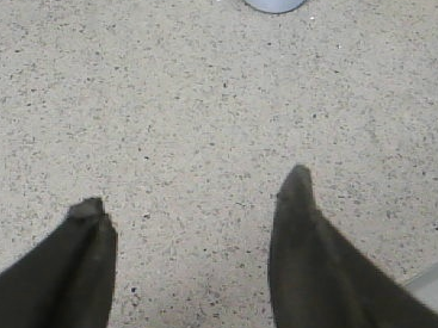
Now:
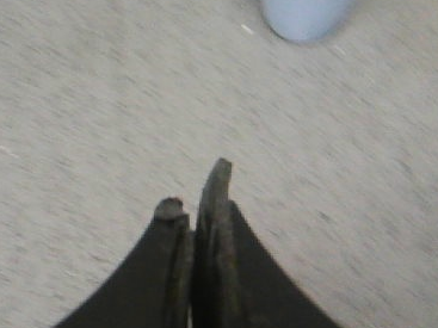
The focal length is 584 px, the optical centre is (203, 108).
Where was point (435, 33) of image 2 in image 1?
[407, 1]
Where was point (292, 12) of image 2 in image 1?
out of view
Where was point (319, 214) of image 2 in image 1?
hidden
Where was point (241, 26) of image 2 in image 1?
out of view
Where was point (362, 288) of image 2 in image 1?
hidden
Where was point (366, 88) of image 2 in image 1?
[337, 58]
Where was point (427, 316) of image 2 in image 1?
hidden
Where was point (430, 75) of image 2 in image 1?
[401, 43]
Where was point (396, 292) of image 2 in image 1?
hidden
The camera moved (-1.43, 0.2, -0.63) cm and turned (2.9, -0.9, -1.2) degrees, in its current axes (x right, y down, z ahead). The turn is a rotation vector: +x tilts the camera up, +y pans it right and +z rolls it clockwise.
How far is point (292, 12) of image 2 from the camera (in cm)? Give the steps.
In image 1: out of view, so can't triangulate
Estimated depth ≈ 39.6 cm
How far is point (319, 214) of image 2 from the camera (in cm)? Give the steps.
In image 1: hidden, so can't triangulate
Estimated depth ≈ 35.3 cm
